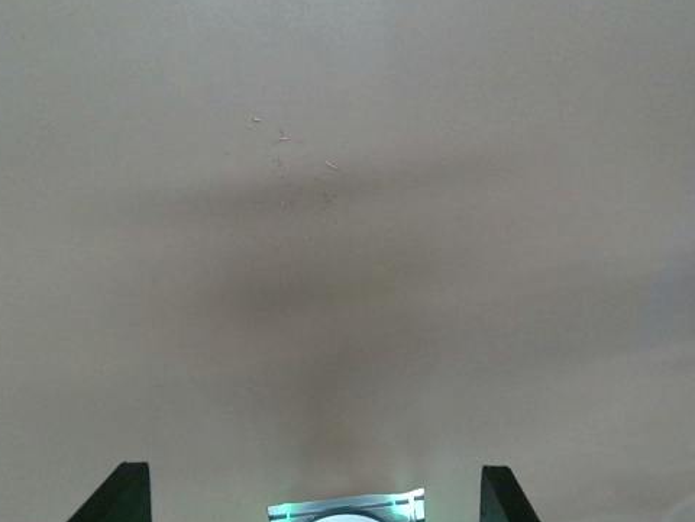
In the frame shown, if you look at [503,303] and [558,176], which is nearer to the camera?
[558,176]

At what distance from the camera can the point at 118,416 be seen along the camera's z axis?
2.089 ft

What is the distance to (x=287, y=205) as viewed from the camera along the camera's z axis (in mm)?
556

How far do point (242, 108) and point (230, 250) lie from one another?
14.1cm

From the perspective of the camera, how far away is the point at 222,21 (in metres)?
0.492

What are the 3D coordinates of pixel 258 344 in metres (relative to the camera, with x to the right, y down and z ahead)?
(-0.097, 0.091, 0.611)

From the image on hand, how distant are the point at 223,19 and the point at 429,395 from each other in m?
0.446

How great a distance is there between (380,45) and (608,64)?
0.708 ft

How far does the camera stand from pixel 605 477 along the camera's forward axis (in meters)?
0.706

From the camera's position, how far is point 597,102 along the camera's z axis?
1.748 ft

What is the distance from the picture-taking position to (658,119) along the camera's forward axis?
541mm

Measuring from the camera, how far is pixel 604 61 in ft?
1.703

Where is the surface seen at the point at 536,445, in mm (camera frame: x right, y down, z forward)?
(232, 227, 682)

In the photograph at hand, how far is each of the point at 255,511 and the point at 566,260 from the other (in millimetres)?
480

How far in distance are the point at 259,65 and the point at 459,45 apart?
18.2 cm

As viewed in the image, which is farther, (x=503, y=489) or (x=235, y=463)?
(x=235, y=463)

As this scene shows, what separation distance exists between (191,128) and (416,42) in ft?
0.723

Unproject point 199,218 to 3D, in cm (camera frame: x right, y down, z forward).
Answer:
(-14.7, -4.2, 55.6)

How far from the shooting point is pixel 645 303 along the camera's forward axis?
0.616m

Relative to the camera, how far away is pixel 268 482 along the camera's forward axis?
2.236 feet

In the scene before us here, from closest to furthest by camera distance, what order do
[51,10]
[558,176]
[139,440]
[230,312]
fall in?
[51,10] → [558,176] → [230,312] → [139,440]

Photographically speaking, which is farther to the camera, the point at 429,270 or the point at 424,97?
the point at 429,270

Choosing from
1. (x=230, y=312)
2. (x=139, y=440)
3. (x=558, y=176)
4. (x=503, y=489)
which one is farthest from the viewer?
(x=139, y=440)
